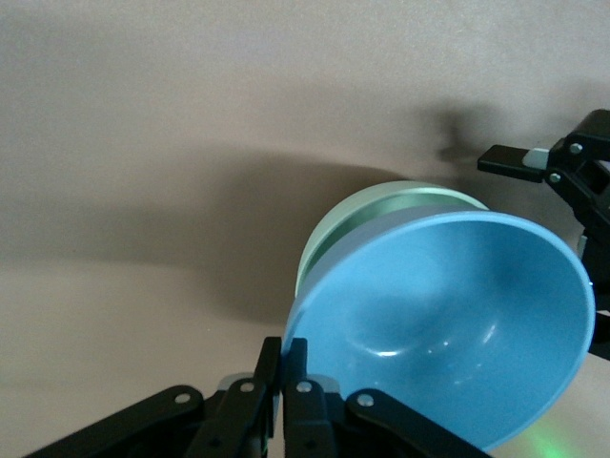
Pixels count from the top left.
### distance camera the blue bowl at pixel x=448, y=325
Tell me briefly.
Roughly 19.8 centimetres from the viewpoint.

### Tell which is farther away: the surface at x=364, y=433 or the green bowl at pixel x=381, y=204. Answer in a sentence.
The green bowl at pixel x=381, y=204, it's more distant.

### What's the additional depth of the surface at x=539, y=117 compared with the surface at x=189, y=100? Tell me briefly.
3.5 centimetres farther.

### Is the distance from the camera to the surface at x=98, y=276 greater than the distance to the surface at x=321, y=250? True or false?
true

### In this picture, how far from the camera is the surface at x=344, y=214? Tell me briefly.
About 19.1 centimetres from the camera.

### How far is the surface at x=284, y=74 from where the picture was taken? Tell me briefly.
Estimated at 20.8 centimetres.

